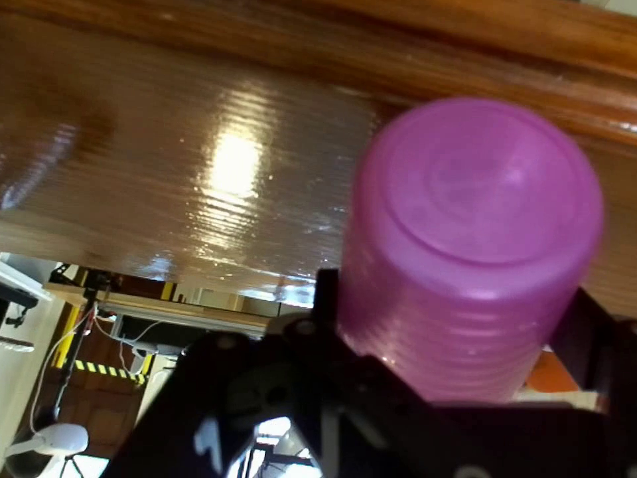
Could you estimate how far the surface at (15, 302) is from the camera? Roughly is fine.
The surface at (15, 302) has a depth from the camera of 126 in.
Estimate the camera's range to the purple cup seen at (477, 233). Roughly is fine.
Relative to the camera, the purple cup seen at (477, 233) sits at a depth of 5 in.
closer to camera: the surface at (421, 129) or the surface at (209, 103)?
From the camera's viewpoint, the closer of the surface at (421, 129) and the surface at (209, 103) is the surface at (421, 129).
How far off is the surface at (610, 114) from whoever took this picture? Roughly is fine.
The surface at (610, 114) lies at roughly 5 in from the camera.
